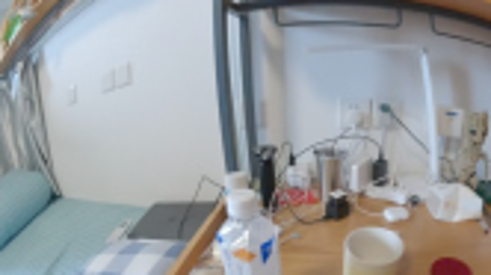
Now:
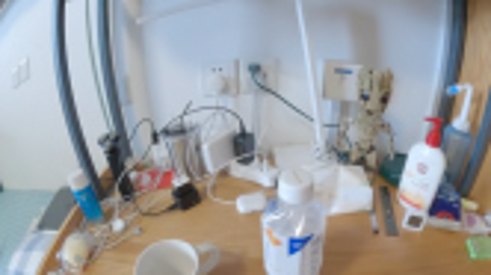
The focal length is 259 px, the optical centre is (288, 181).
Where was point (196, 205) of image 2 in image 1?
[347, 216]
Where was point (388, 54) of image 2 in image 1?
[476, 100]
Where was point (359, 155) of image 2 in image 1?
[465, 178]
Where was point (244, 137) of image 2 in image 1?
[381, 163]
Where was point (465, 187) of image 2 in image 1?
out of view
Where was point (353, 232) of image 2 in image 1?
[472, 232]
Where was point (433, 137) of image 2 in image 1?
out of view
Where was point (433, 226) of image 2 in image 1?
out of view
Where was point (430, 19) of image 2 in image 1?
out of view
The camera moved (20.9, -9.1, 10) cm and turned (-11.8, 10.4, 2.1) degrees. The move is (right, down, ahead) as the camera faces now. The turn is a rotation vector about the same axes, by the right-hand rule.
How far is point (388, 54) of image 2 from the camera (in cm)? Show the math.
Same point in image 1: (476, 100)
Lens distortion: too large to triangulate
Depth by eye ≈ 51.2 cm
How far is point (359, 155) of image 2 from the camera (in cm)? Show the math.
Same point in image 1: (465, 178)
Lens distortion: too large to triangulate
Depth by eye ≈ 52.6 cm
